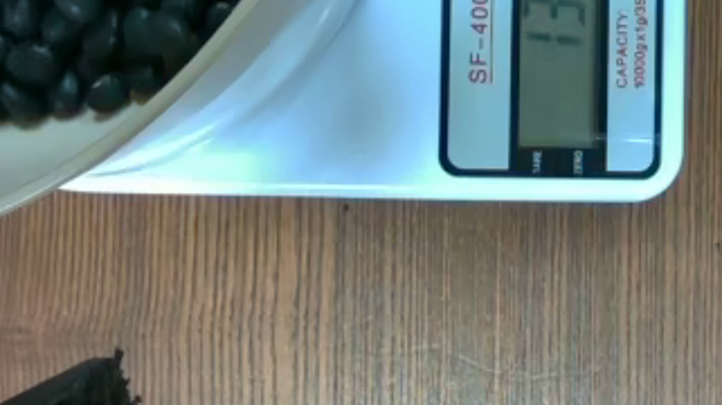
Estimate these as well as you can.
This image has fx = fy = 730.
depth separation the point at [34, 403] to the point at [334, 322] = 0.120 m
the point at [687, 210] camera depth = 0.188 m
the point at [21, 64] camera range = 0.159 m
estimated 3D distance, the point at [687, 210] to the point at [507, 172] = 0.055 m
the point at [131, 50] distance to camera = 0.157 m
the point at [507, 172] camera depth = 0.176 m
